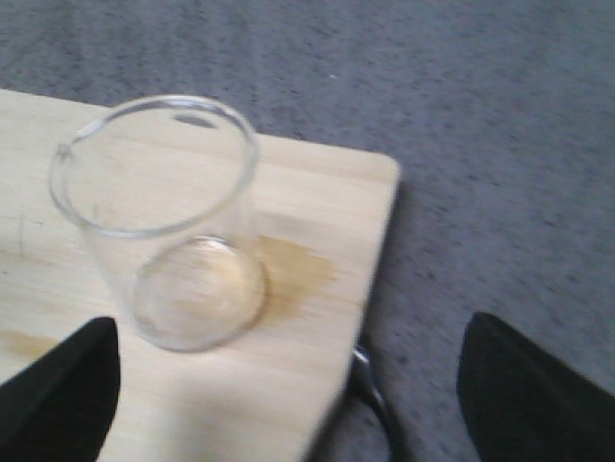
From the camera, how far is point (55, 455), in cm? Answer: I'd estimate 7.8 centimeters.
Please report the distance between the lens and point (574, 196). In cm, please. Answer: Approximately 22.7 centimeters.
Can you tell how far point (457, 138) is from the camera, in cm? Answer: Roughly 25.1 centimeters from the viewpoint.
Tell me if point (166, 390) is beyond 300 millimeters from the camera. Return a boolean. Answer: false
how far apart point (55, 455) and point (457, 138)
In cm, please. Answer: Approximately 21.6 centimeters.
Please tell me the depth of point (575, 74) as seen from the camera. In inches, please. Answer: Looks like 11.1 inches.
